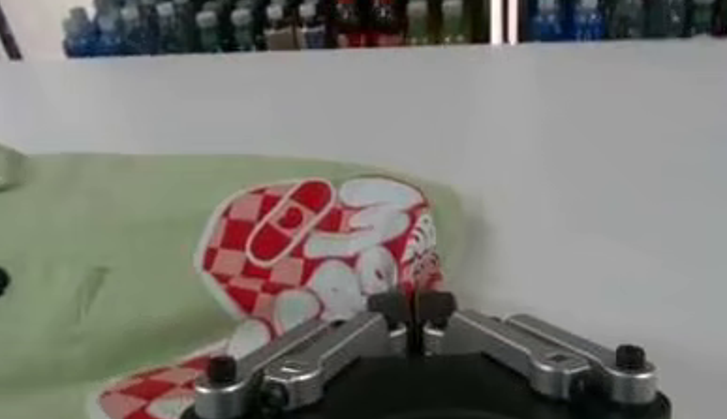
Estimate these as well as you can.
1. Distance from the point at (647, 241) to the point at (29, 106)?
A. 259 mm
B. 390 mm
B.
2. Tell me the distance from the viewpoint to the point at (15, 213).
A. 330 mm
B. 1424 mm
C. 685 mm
A.
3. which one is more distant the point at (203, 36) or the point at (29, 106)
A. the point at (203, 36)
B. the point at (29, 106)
A.
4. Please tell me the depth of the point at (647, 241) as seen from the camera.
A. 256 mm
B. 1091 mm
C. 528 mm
A.
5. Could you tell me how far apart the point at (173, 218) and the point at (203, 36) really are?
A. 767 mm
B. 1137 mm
B.
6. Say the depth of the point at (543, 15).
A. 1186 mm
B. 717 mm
A.
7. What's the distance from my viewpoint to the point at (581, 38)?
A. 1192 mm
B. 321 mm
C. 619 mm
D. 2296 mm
A.
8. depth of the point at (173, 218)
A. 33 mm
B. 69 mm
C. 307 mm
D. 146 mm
C.
